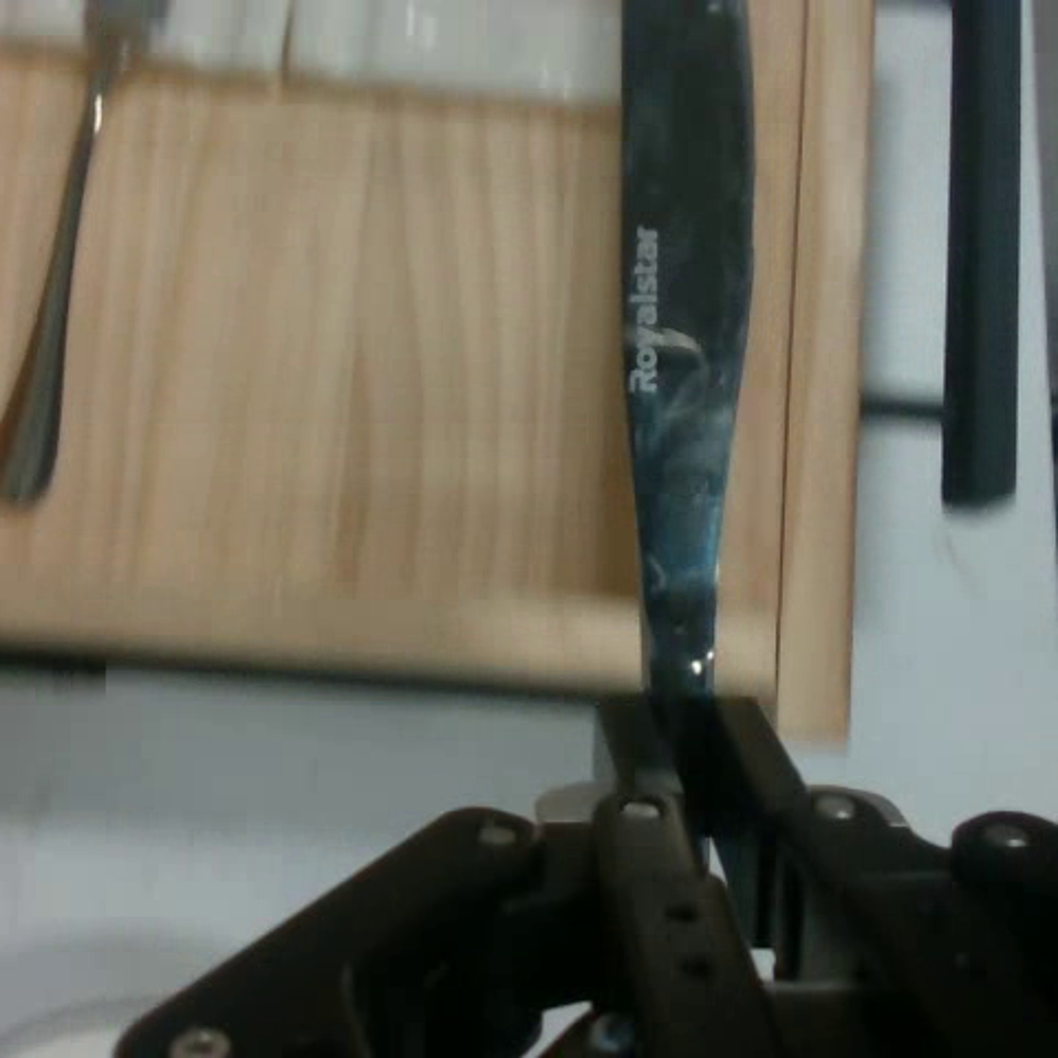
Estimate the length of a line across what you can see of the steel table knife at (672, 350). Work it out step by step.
True size ≈ 1.6 cm
Opposite edges: (624, 350), (743, 350)
Size in pixels = 743 - 624 = 119 px
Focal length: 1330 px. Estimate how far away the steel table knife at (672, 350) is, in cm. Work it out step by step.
Distance from the camera = focal length · true size / size in pixels = 1330 · 1.6 / 119 = 17.9 cm
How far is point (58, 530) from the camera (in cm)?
40.0
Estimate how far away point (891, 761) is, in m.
0.40
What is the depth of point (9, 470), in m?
0.40
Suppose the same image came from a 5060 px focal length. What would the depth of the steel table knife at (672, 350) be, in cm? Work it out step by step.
Distance from the camera = focal length · true size / size in pixels = 5060 · 1.6 / 119 = 68.0 cm
